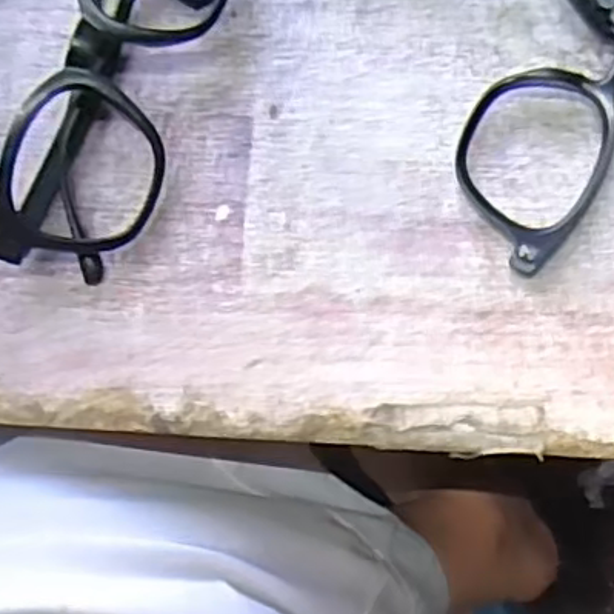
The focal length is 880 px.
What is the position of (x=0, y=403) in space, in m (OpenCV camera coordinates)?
(-0.100, 0.032, 0.304)

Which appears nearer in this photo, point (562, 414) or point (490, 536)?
point (562, 414)

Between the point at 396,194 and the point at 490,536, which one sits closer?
the point at 396,194

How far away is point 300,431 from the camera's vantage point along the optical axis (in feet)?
0.938

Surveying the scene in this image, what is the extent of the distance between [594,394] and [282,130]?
0.136 m

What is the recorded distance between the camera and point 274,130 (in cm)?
30.6

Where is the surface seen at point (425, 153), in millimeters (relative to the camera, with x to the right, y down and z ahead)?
(39, -51, 294)

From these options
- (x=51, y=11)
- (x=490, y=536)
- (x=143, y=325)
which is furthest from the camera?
(x=490, y=536)

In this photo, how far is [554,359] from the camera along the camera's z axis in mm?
275

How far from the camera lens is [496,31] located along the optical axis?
29.8 cm

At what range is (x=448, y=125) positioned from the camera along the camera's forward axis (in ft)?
0.967

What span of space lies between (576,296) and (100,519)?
6.69 inches

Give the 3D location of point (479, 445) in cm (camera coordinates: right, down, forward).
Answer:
(5.5, 4.4, 27.5)

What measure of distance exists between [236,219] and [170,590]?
0.123 m

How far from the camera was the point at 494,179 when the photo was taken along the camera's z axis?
0.288 m

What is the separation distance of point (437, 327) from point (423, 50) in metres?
0.095

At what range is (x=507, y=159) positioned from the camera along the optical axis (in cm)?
28.9

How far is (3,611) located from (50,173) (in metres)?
0.140

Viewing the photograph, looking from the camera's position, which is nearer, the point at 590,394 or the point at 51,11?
the point at 590,394

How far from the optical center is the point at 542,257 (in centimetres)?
27.9

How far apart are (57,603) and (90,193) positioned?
0.438 ft

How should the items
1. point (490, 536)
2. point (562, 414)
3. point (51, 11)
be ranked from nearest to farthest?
point (562, 414) → point (51, 11) → point (490, 536)

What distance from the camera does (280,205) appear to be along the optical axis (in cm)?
30.0
